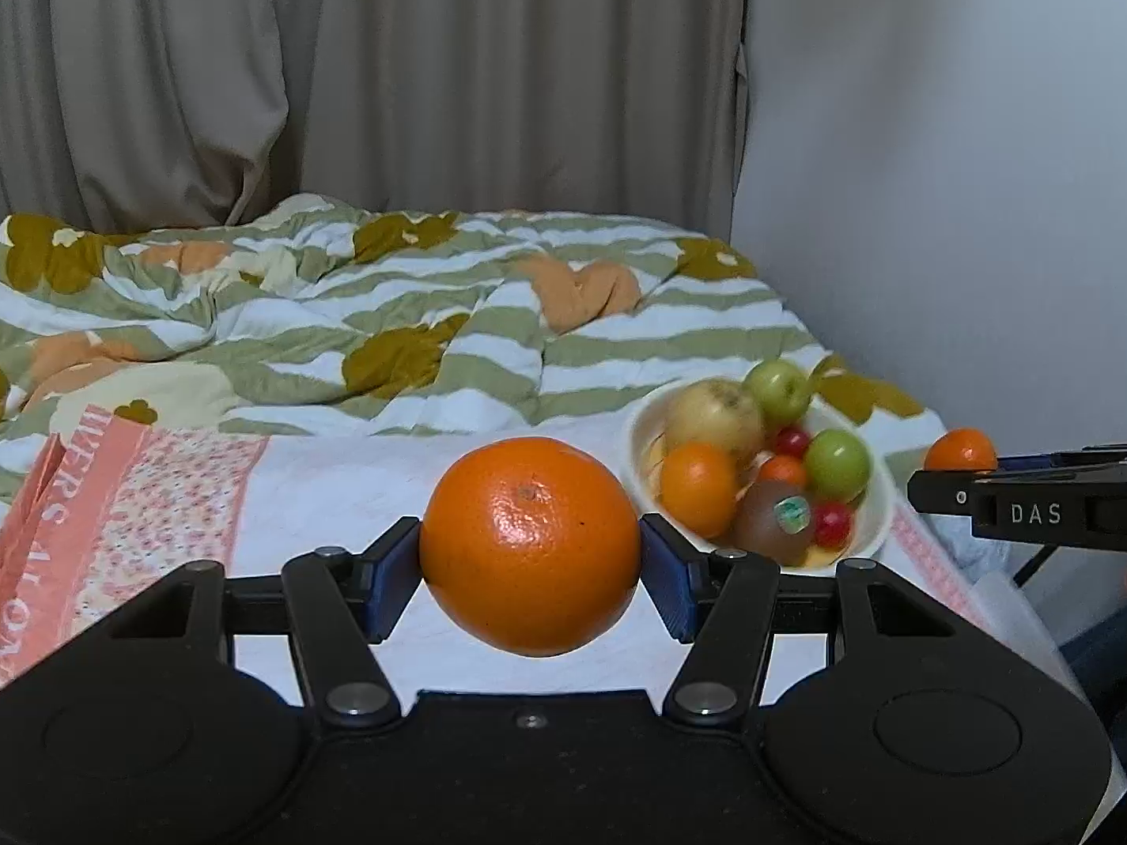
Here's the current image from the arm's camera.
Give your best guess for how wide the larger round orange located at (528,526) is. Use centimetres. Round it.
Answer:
5 cm.
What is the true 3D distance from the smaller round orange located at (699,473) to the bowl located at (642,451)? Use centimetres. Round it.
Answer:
8 cm.
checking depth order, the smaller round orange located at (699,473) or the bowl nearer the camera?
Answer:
The smaller round orange.
